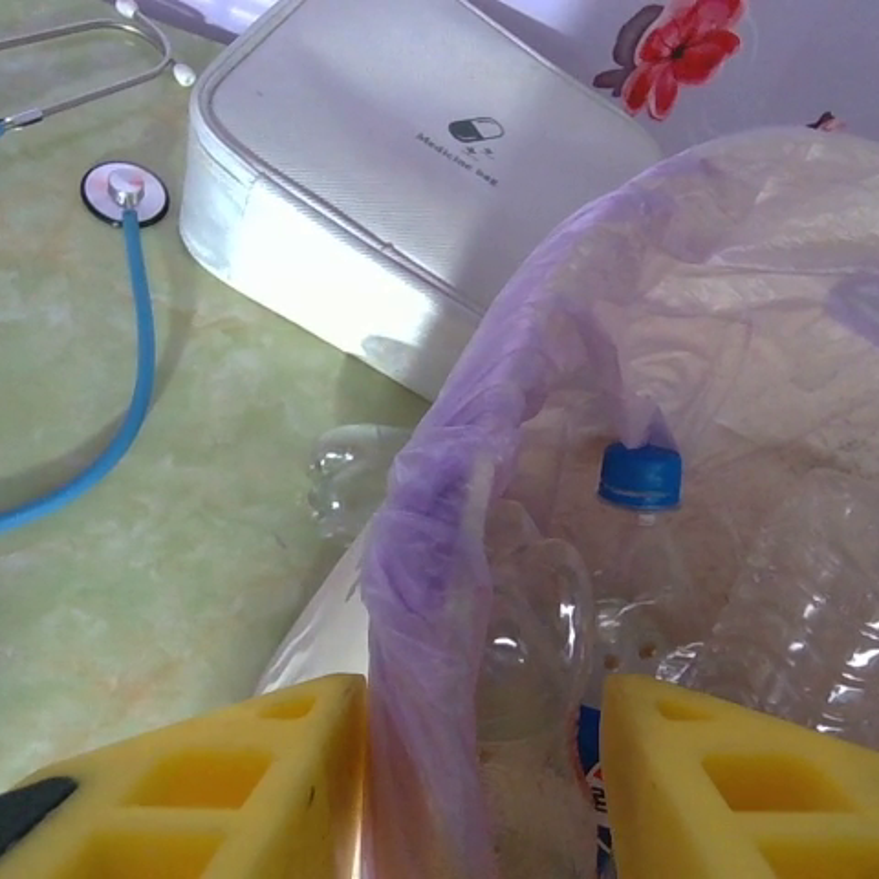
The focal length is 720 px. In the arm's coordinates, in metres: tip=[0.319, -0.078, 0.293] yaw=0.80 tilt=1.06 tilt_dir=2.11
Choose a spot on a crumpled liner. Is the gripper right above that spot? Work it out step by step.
Crumpled liner: at (440, 513)
Spot straight below the gripper: (218, 768)
Gap right in the image ≈ -0.015 m (measured parallel to the ground, though from here the point appears right of the landing spot)
Gap up in the image ≈ 0.012 m
Image right, in the arm's axes = (cos(yaw), sin(yaw)) = (cos(0.80), sin(0.80)) = (0.697, 0.717)
Image up, in the arm's axes = (-sin(yaw), cos(yaw)) = (-0.717, 0.697)
Move = gap right * image right + gap up * image up = -0.015 * (0.697, 0.717) + 0.012 * (-0.717, 0.697) = (-0.019, -0.002) m
Target = tip + move = (0.319, -0.078) + (-0.019, -0.002) = (0.300, -0.080) m
Length of the move = sqrt((-0.019)^2 + (-0.002)^2) = 0.019 m
Lined up (within 0.02 m)? 0.019 < 0.02, so yes
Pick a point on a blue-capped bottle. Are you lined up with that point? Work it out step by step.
Blue-capped bottle: at (641, 477)
Spot straight below the gripper: (218, 768)
Gap right in the image ≈ 0.116 m
Gap up in the image ≈ 0.099 m
Image right, in the arm's axes = (cos(yaw), sin(yaw)) = (cos(0.80), sin(0.80)) = (0.697, 0.717)
Image up, in the arm's axes = (-sin(yaw), cos(yaw)) = (-0.717, 0.697)
Move = gap right * image right + gap up * image up = 0.116 * (0.697, 0.717) + 0.099 * (-0.717, 0.697) = (0.010, 0.152) m
Target = tip + move = (0.319, -0.078) + (0.010, 0.152) = (0.329, 0.074) m
Length of the move = sqrt(0.010^2 + 0.152^2) = 0.152 m
Lined up (within 0.02 m)? 0.152 >= 0.02, so no
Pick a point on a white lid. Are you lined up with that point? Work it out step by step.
White lid: at (422, 163)
Spot straight below the gripper: (218, 768)
Gap right in the image ≈ 0.041 m
Gap up in the image ≈ 0.301 m
Image right, in the arm's axes = (cos(yaw), sin(yaw)) = (cos(0.80), sin(0.80)) = (0.697, 0.717)
Image up, in the arm's axes = (-sin(yaw), cos(yaw)) = (-0.717, 0.697)
Move = gap right * image right + gap up * image up = 0.041 * (0.697, 0.717) + 0.301 * (-0.717, 0.697) = (-0.187, 0.239) m
Target = tip + move = (0.319, -0.078) + (-0.187, 0.239) = (0.132, 0.161) m
Length of the move = sqrt((-0.187)^2 + 0.239^2) = 0.303 m
Lined up (within 0.02 m)? 0.303 >= 0.02, so no
